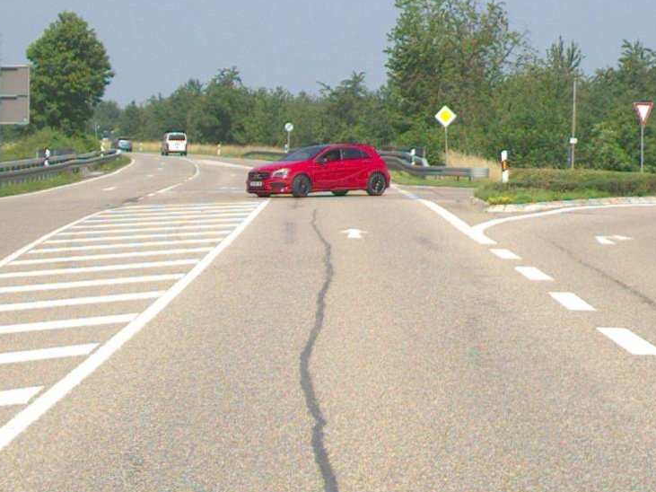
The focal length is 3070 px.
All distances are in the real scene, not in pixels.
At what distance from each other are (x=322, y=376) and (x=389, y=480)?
22.0 ft

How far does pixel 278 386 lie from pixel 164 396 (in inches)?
46.4

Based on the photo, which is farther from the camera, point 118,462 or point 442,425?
point 442,425

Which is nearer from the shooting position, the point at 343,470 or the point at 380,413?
the point at 343,470

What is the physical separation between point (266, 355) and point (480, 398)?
159 inches

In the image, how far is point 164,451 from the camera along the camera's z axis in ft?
52.1

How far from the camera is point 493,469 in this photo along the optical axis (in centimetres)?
1525

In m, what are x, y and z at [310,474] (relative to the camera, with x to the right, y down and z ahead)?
(-0.08, 1.09, 14.88)

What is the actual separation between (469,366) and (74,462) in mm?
7482

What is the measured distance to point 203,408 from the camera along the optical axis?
18.5m

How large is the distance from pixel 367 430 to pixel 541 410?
6.88ft

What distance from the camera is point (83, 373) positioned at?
21292mm

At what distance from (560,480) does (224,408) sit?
416 cm

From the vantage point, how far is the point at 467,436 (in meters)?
16.9

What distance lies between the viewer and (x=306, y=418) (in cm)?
1790

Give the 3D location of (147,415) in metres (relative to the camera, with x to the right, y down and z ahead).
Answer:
(-1.05, 0.98, 17.89)

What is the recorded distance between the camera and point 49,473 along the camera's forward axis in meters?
14.7

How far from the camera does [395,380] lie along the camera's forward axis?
2076 centimetres

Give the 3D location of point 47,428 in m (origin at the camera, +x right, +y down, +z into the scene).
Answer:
(-1.55, 1.00, 17.02)

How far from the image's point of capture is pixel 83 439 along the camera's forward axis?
54.0ft
